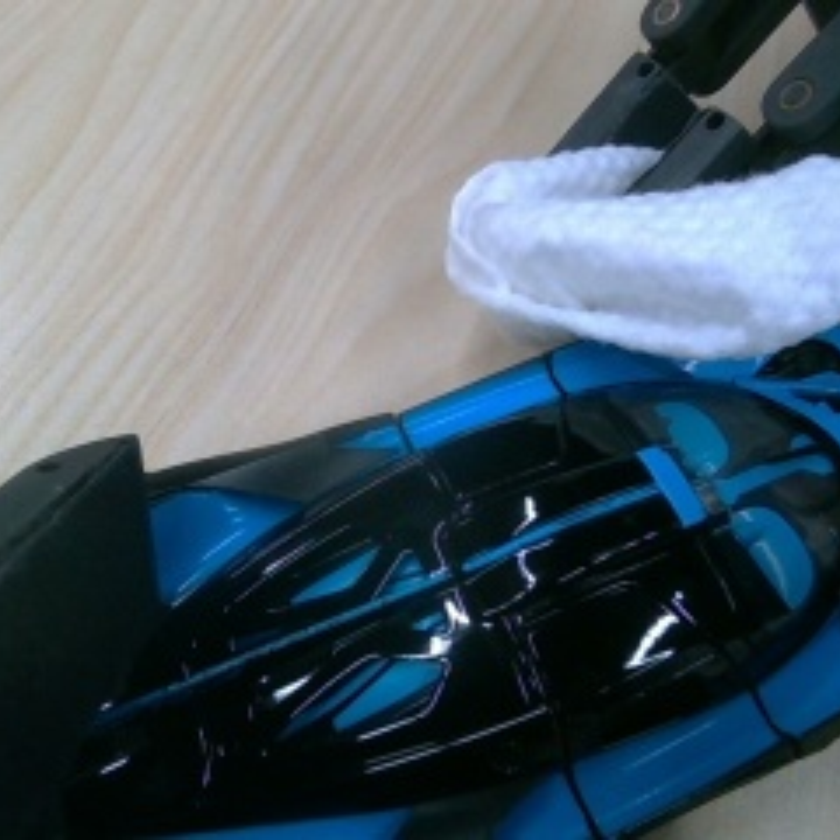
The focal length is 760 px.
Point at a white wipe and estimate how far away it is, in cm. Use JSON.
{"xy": [708, 271], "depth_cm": 10.0}
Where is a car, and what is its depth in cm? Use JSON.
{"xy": [512, 635], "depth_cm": 8.5}
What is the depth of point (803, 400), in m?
0.114
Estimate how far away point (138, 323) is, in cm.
15.1
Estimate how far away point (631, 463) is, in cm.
9.5
